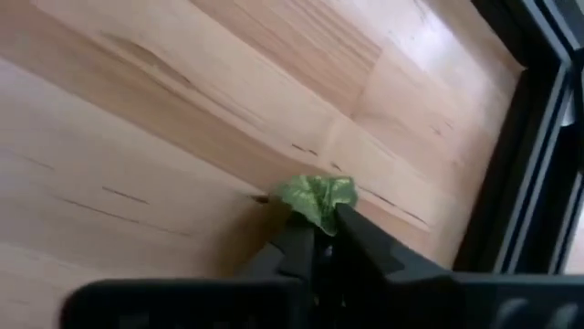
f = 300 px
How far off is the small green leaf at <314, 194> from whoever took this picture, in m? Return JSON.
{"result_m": 0.102}
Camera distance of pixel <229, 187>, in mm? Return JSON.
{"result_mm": 99}
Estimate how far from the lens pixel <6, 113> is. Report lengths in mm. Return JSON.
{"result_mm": 74}
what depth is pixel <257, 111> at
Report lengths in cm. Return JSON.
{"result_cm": 10.2}
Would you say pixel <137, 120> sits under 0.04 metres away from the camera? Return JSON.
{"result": false}
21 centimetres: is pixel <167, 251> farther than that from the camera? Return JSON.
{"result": false}
